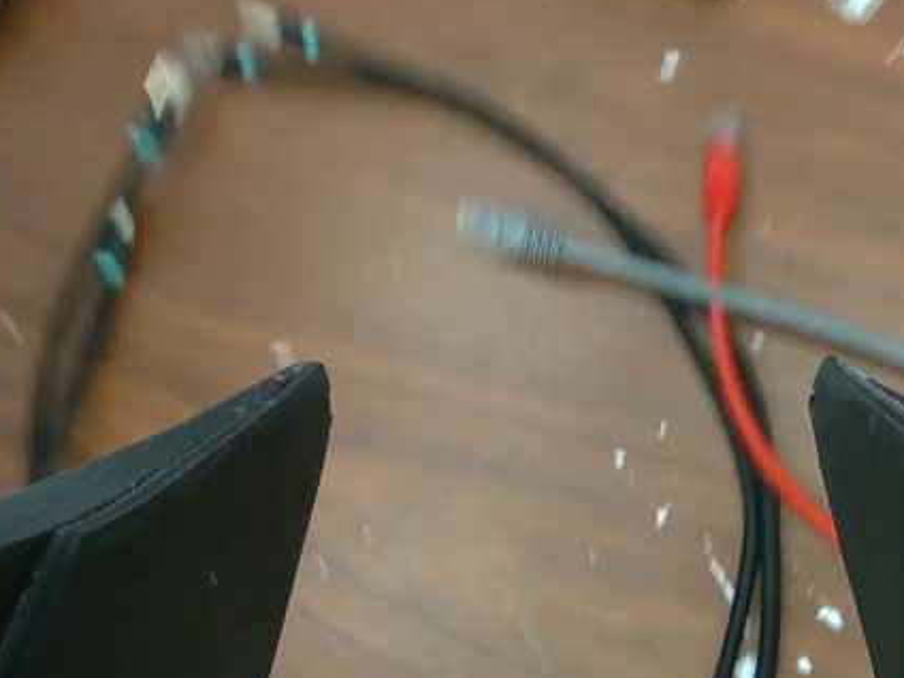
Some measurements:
how far in front of the tool tip is the grey plug at (497,227), along the approach
=> Approx. 6.0 inches.
Tell me if the tool tip is pointed at the grey plug at (497,227) with no more than 2 inches of miss. Answer yes or no.
=> No.
